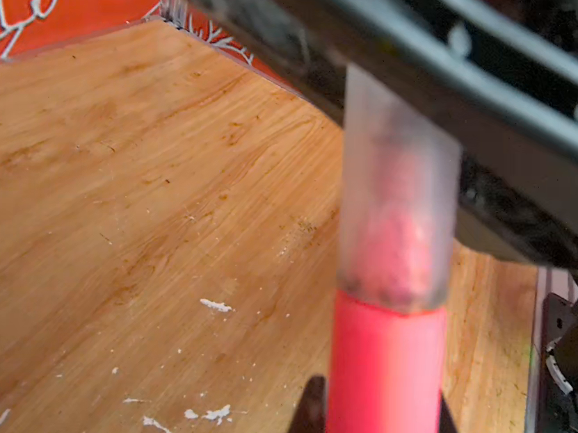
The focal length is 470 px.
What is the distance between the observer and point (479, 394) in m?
0.449

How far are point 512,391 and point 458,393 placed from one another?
62 millimetres

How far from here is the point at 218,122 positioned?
0.650 m

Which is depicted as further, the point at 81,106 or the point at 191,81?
the point at 191,81

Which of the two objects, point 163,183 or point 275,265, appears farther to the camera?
point 163,183

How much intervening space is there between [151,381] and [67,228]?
0.168 meters

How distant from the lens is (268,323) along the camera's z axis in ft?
1.497

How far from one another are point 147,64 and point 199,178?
0.242 metres

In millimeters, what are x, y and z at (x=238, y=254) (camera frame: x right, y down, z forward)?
(-46, 31, 503)

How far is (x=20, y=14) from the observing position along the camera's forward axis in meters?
0.651

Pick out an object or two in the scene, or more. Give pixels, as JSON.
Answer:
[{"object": "pink-red pen", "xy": [384, 352]}, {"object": "clamped clear cap", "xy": [398, 194]}]

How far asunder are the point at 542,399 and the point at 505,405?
0.042 meters

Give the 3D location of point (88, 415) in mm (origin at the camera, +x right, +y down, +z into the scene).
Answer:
(-135, 124, 379)

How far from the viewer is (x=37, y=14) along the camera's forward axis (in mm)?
669

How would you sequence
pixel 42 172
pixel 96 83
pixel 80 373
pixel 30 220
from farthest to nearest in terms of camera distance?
1. pixel 96 83
2. pixel 42 172
3. pixel 30 220
4. pixel 80 373

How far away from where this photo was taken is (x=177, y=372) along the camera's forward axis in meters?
0.410

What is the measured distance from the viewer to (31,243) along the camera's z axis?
0.463 meters

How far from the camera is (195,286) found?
0.467 metres
